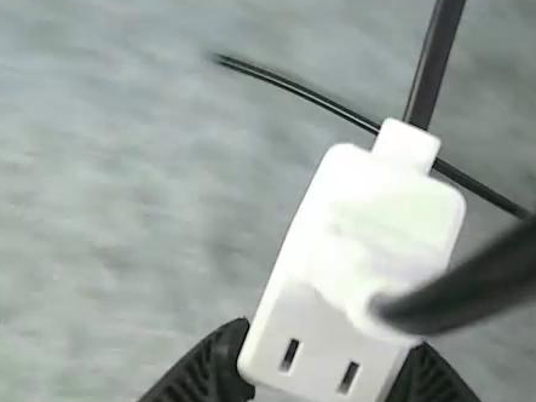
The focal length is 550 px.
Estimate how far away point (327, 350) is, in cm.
11.0
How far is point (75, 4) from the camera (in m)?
0.198
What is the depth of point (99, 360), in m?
0.212
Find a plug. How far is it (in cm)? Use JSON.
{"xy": [327, 338], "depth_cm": 11.0}
